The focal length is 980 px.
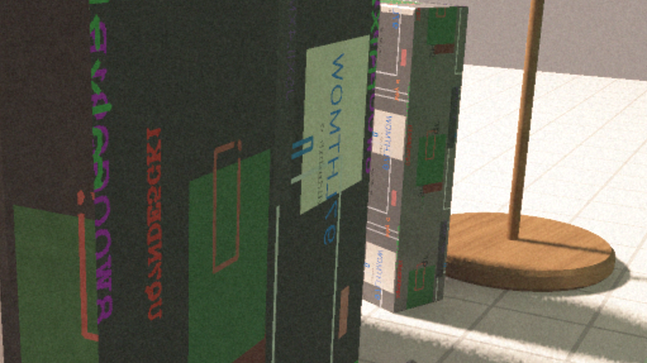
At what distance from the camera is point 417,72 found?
1.738 feet

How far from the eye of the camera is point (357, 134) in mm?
414

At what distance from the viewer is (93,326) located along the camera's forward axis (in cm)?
25.7

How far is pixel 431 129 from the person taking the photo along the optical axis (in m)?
0.546

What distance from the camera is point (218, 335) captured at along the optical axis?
322 millimetres

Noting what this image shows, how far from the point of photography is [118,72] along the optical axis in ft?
0.821

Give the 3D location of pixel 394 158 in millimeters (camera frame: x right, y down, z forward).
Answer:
(39, -12, 544)

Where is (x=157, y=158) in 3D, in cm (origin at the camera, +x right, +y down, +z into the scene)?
(-4.6, -0.6, 27.3)

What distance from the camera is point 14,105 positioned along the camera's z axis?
0.825ft

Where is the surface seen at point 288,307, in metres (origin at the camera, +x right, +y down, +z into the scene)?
(-0.013, 0.048, 0.372)

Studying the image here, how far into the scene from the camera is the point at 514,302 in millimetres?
588

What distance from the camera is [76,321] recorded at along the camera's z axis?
25.9 cm
